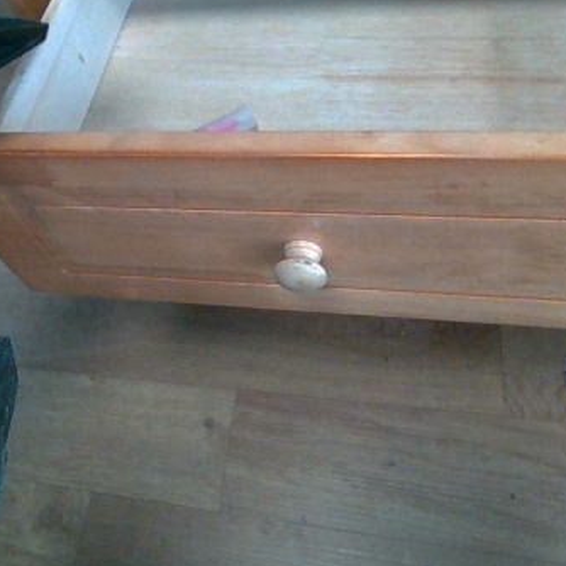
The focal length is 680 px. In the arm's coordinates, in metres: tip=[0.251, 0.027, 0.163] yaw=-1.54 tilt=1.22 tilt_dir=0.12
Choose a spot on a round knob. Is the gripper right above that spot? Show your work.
Round knob: pixel (300, 268)
Spot straight below the gripper: below the picture
Offset right in the picture ~ -0.013 m
Offset up in the picture ~ 0.131 m
Picture right, in the arm's axes = (cos(yaw), sin(yaw)) = (cos(-1.54), sin(-1.54)) = (0.031, -1.000)
Picture up, in the arm's axes = (-sin(yaw), cos(yaw)) = (1.000, 0.031)
Move = offset right * picture right + offset up * picture up = -0.013 * (0.031, -1.000) + 0.131 * (1.000, 0.031) = (0.131, 0.017) m
New position = tip + move = (0.251, 0.027) + (0.131, 0.017) = (0.382, 0.044) m
Distance to move = sqrt(0.131**2 + 0.017**2) = 0.132 m
Lined up (within 0.02 m)? 0.132 >= 0.02, so no
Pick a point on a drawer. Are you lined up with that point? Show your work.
Drawer: pixel (192, 239)
Spot straight below the gripper: below the picture
Offset right in the picture ~ -0.067 m
Offset up in the picture ~ 0.158 m
Picture right, in the arm's axes = (cos(yaw), sin(yaw)) = (cos(-1.54), sin(-1.54)) = (0.031, -1.000)
Picture up, in the arm's axes = (-sin(yaw), cos(yaw)) = (1.000, 0.031)
Move = offset right * picture right + offset up * picture up = -0.067 * (0.031, -1.000) + 0.158 * (1.000, 0.031) = (0.156, 0.072) m
New position = tip + move = (0.251, 0.027) + (0.156, 0.072) = (0.407, 0.099) m
Distance to move = sqrt(0.156**2 + 0.072**2) = 0.172 m
Lined up (within 0.02 m)? 0.172 >= 0.02, so no
